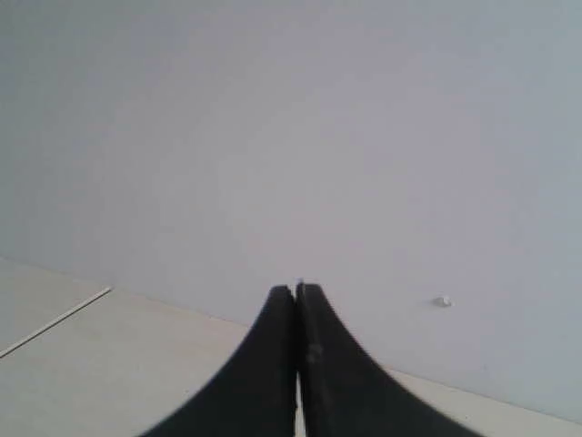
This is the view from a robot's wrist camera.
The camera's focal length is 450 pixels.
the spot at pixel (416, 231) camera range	0.63 m
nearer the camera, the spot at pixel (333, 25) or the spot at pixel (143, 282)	the spot at pixel (333, 25)
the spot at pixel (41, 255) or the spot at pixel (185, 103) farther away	the spot at pixel (41, 255)
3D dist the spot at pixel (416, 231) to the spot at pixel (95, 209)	0.52 m
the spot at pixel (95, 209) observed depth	0.75 m
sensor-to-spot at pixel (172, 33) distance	0.64 m
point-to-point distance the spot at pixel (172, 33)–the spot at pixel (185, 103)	0.10 m
